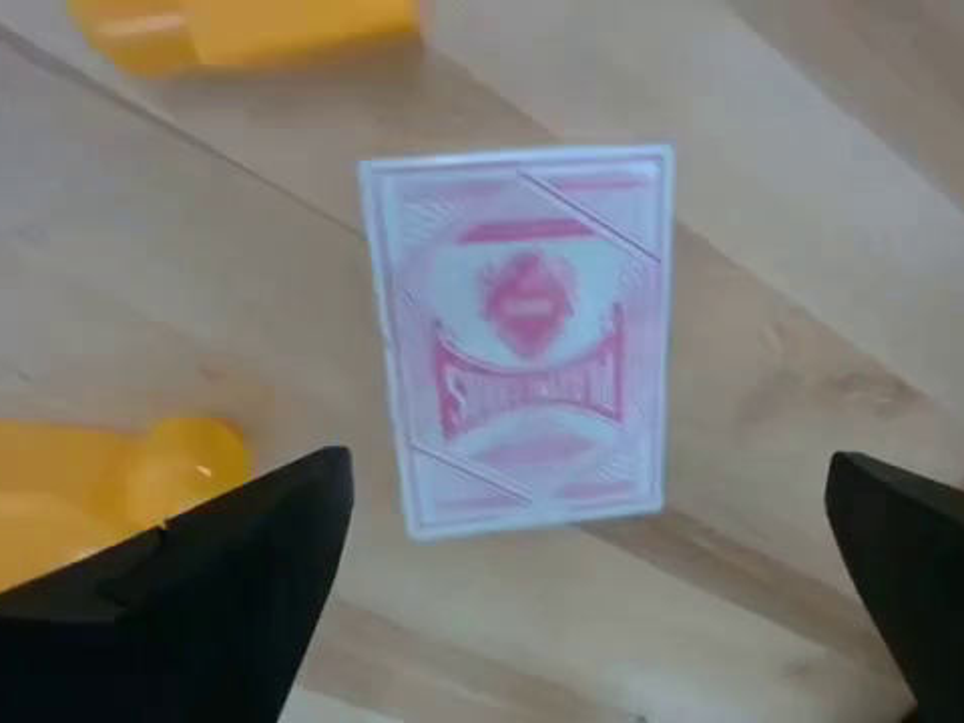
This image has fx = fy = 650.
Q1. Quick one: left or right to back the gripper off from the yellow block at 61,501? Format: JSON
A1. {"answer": "right"}

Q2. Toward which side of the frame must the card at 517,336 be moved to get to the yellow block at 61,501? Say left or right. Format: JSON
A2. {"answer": "left"}

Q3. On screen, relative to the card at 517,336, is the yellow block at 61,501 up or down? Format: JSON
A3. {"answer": "down"}

